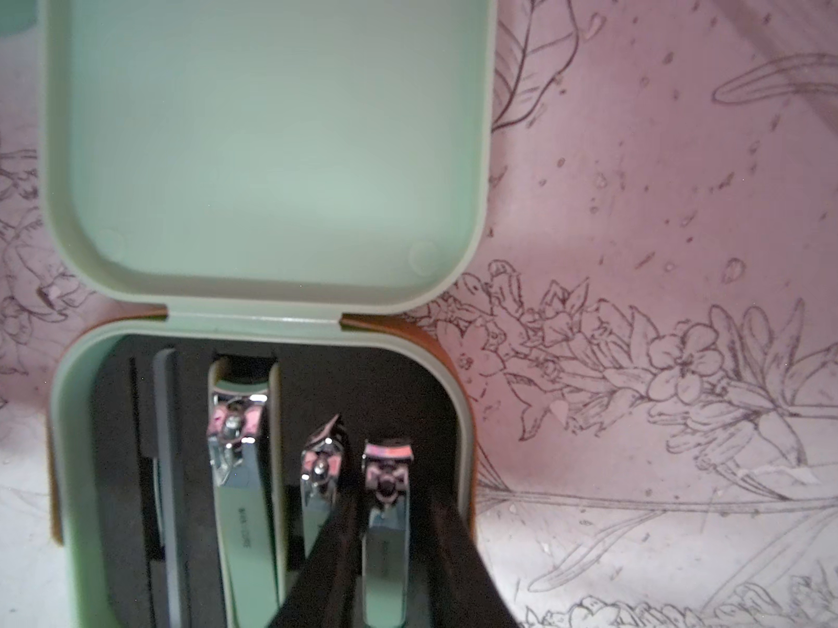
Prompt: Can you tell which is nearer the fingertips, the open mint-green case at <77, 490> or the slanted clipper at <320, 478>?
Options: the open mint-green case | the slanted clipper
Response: the slanted clipper

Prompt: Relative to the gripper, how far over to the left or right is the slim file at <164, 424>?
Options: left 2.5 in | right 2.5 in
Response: left 2.5 in

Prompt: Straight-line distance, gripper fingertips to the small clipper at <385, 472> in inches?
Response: 0.5 in.

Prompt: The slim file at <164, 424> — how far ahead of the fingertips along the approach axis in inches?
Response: 0.4 in.

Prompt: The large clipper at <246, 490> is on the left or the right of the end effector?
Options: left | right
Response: left

